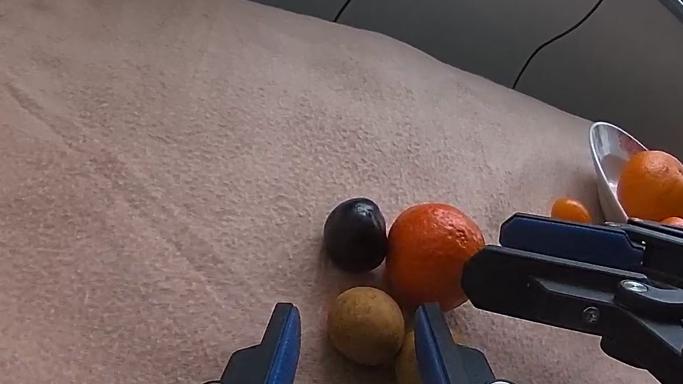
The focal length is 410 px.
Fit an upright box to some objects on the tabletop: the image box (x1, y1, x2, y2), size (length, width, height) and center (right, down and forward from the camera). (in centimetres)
brown round fruit: [326, 287, 404, 366]; [2.3, 2.2, 1.7]; [0.7, 4.4, 12.8] cm
black round fruit: [323, 198, 387, 273]; [2.2, 1.9, 1.8]; [0.5, 1.7, 15.1] cm

